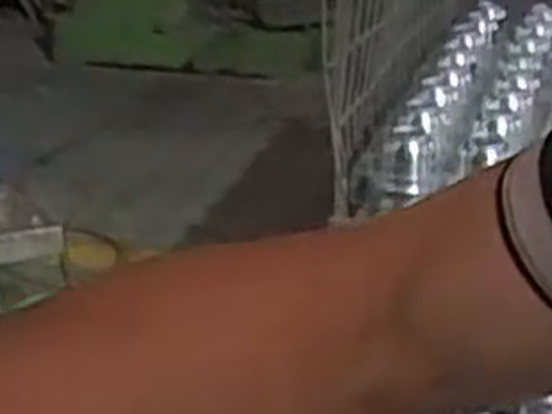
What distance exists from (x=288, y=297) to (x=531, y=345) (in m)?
0.082

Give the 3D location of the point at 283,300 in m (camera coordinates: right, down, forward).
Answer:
(0.002, 0.031, 0.388)

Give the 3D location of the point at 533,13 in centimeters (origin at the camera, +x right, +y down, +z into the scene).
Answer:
(45.2, -34.0, 205.7)

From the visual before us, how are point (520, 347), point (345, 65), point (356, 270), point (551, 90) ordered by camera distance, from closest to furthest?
point (520, 347), point (356, 270), point (345, 65), point (551, 90)

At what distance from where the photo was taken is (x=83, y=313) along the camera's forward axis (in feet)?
1.211

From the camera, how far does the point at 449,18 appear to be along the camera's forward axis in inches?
81.59

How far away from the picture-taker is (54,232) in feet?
2.447

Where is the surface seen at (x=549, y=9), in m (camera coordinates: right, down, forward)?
(0.484, -0.349, 2.072)

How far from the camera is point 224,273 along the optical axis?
39.0 centimetres

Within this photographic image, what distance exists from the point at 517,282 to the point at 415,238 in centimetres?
5.7

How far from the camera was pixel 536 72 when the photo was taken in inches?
71.29

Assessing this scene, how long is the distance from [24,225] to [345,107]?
89.8 centimetres

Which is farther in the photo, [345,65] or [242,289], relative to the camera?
[345,65]

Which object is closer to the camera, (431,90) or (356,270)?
(356,270)

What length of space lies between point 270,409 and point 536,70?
1.520 m

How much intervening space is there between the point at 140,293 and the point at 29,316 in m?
0.036

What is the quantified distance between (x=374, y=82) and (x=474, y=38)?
1.137 feet

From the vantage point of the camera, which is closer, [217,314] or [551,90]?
[217,314]

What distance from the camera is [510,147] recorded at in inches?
59.61

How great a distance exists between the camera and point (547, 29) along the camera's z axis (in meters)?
1.990

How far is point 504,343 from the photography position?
356 millimetres

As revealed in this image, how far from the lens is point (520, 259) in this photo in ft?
1.119

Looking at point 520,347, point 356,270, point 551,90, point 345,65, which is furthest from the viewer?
point 551,90
